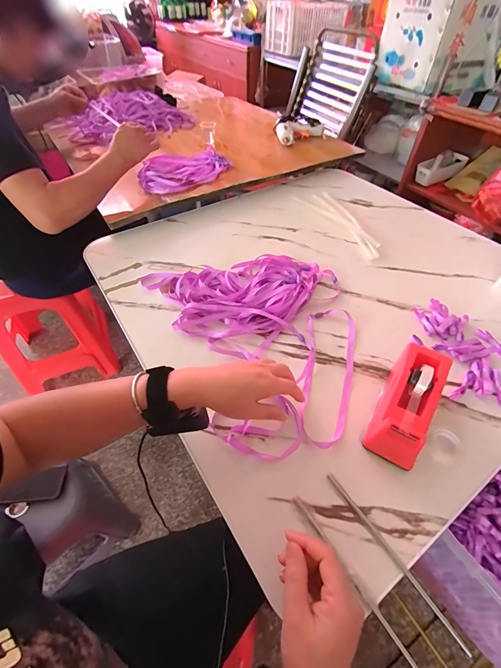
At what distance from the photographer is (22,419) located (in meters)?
0.311

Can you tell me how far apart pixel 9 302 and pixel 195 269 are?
2.552ft

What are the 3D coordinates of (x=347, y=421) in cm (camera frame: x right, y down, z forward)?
(13.3, 12.1, 42.0)

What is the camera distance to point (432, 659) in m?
0.778

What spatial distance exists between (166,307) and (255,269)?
19.6 centimetres

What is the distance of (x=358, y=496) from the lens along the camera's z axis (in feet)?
1.185

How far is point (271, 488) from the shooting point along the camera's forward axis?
0.402m

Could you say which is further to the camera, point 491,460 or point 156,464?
point 156,464

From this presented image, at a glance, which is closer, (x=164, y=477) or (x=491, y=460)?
(x=491, y=460)

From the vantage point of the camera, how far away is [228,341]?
512 mm

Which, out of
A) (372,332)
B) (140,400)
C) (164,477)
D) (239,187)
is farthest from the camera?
(164,477)

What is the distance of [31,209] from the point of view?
0.669m

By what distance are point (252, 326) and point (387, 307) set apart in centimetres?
25.7

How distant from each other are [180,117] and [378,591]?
4.795ft

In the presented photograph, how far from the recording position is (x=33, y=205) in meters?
0.662

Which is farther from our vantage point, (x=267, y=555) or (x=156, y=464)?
(x=156, y=464)

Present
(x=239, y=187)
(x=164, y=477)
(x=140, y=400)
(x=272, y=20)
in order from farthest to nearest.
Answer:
(x=272, y=20)
(x=164, y=477)
(x=239, y=187)
(x=140, y=400)

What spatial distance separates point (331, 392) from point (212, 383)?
0.687 feet

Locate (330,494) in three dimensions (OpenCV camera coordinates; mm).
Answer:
(95, 191, 365)

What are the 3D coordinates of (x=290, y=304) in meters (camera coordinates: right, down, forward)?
(0.072, -0.053, 0.543)

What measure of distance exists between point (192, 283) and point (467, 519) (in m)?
0.677

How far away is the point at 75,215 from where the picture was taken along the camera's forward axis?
2.309 feet

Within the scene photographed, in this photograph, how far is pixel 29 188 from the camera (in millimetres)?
633
